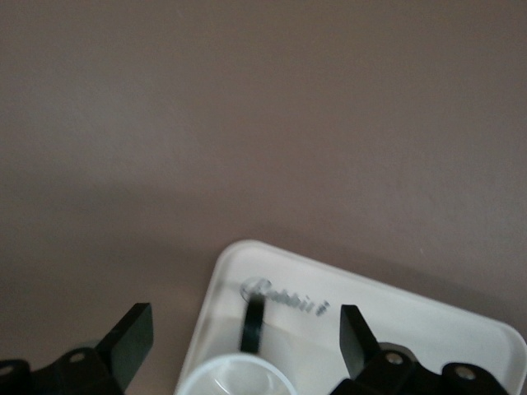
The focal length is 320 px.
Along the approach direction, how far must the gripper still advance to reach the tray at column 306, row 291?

14.2 centimetres

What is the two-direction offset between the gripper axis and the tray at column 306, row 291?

right 4.9 centimetres / down 3.9 centimetres

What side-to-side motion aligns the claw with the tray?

right 4.9 centimetres

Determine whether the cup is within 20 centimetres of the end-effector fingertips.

yep

